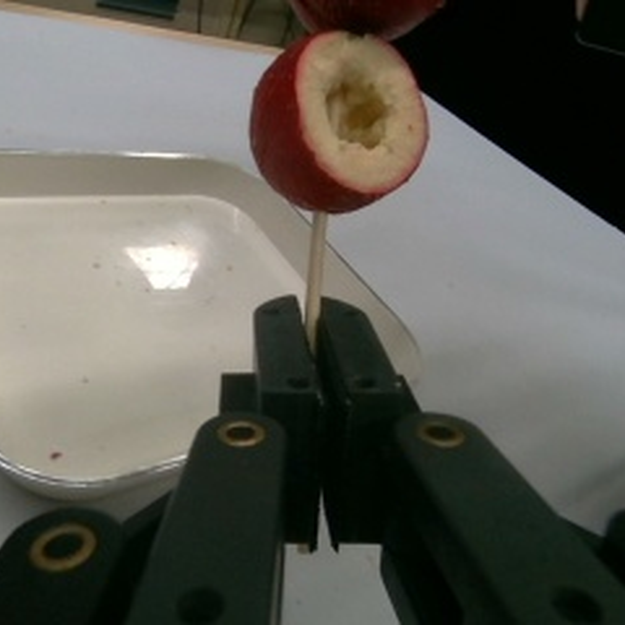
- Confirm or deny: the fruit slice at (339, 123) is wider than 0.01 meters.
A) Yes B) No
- A
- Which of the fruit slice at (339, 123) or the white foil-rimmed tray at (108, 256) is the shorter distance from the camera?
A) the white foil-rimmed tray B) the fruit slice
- B
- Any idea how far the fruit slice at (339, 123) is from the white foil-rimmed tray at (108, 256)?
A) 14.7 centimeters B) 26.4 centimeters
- A
